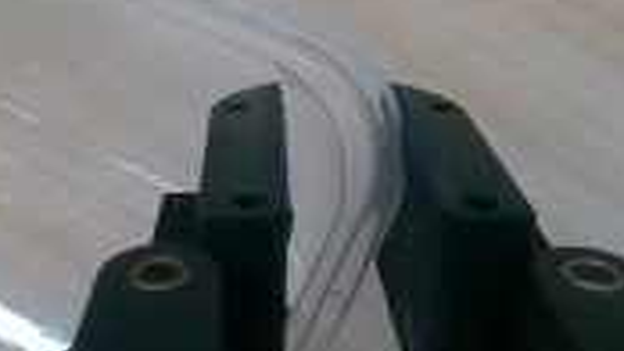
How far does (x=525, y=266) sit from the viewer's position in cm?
8.0

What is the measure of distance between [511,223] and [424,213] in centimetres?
1.1

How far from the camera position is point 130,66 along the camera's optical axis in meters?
0.187

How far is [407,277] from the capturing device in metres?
0.095

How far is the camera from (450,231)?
79 mm

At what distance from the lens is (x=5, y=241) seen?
0.552 feet

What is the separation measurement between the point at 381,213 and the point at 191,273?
0.041m

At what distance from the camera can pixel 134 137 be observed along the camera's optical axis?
0.586 feet

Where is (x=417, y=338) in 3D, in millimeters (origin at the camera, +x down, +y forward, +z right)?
(18, 89, 11)

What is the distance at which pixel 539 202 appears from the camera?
0.554 feet

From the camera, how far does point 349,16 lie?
192 mm

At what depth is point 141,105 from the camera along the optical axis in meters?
0.183

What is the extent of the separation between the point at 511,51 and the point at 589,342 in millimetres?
129

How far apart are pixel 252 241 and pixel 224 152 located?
15mm

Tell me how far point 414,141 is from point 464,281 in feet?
0.071

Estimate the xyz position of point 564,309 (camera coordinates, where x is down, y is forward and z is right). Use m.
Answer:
(0.012, 0.071, 0.022)

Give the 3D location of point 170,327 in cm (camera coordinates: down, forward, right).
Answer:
(1.3, 6.5, -1.2)
